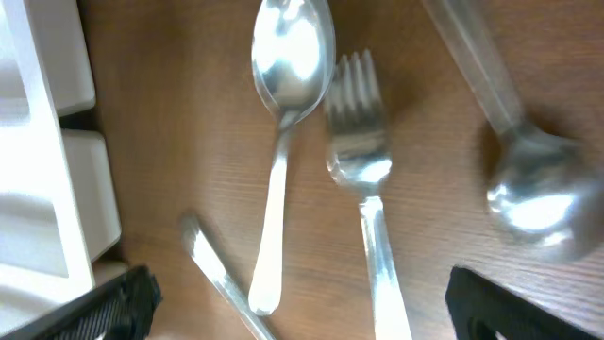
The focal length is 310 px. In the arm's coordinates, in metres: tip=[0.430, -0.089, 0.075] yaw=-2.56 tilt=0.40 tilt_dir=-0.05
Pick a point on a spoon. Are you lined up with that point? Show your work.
Spoon: at (544, 192)
Spot straight below the gripper: (349, 202)
Offset right in the image ≈ 0.091 m
Offset up in the image ≈ 0.016 m
Image right, in the arm's axes = (cos(yaw), sin(yaw)) = (cos(-2.56), sin(-2.56)) = (-0.836, -0.549)
Image up, in the arm's axes = (-sin(yaw), cos(yaw)) = (0.549, -0.836)
Move = offset right * image right + offset up * image up = 0.091 * (-0.836, -0.549) + 0.016 * (0.549, -0.836) = (-0.067, -0.063) m
New position = tip + move = (0.430, -0.089) + (-0.067, -0.063) = (0.363, -0.152) m
Length of the move = sqrt((-0.067)^2 + (-0.063)^2) = 0.092 m
Lined up (within 0.02 m)? 0.092 >= 0.02, so no
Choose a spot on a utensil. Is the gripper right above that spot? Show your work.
Utensil: at (360, 160)
Spot straight below the gripper: (349, 202)
Offset right in the image ≈ 0.005 m
Offset up in the image ≈ 0.026 m
Image right, in the arm's axes = (cos(yaw), sin(yaw)) = (cos(-2.56), sin(-2.56)) = (-0.836, -0.549)
Image up, in the arm's axes = (-sin(yaw), cos(yaw)) = (0.549, -0.836)
Move = offset right * image right + offset up * image up = 0.005 * (-0.836, -0.549) + 0.026 * (0.549, -0.836) = (0.010, -0.024) m
New position = tip + move = (0.430, -0.089) + (0.010, -0.024) = (0.440, -0.113) m
Length of the move = sqrt(0.010^2 + (-0.024)^2) = 0.026 m
Lined up (within 0.02 m)? 0.026 >= 0.02, so no
